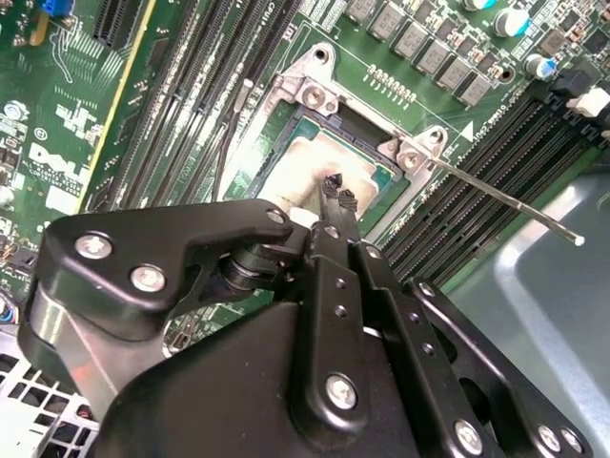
**Let me know the depth of the point at (593, 39).
A. 241 millimetres
B. 74 millimetres
C. 434 millimetres
D. 133 millimetres**
D

**Distance of the point at (92, 260) from the lens?
A. 20 millimetres
B. 119 millimetres
C. 36 millimetres
D. 66 millimetres**
D

**Tell which is farther away: the point at (166, 299) or the point at (470, 383).
A. the point at (166, 299)
B. the point at (470, 383)**
B

**What's the distance from my viewpoint to the point at (380, 331)?
A. 66 millimetres
B. 96 millimetres**
B

